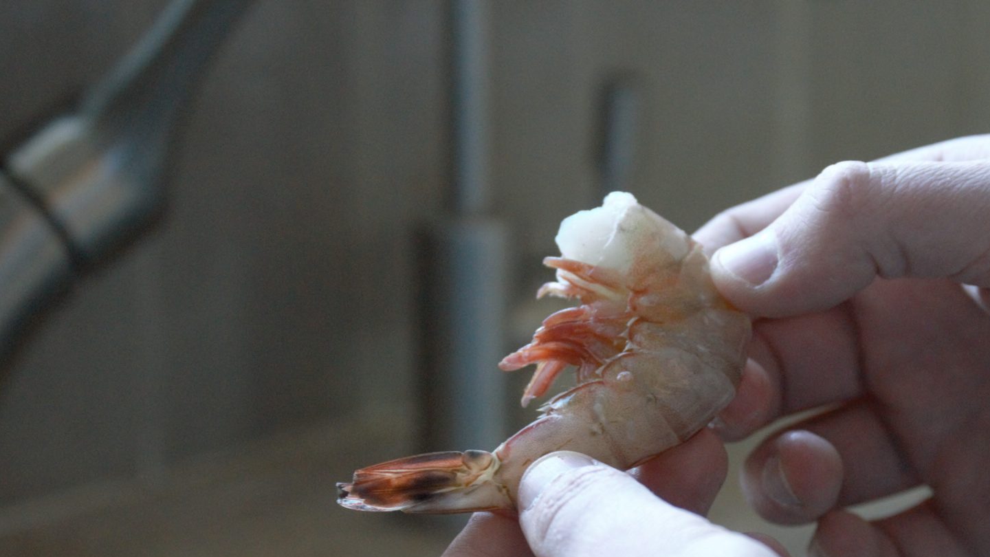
Question: Estimate the distance between the camera and the raw shrimp at <614, 355>. Measure in centimeters. A rough figure will do. Say it as you would aloud.
Answer: forty centimetres

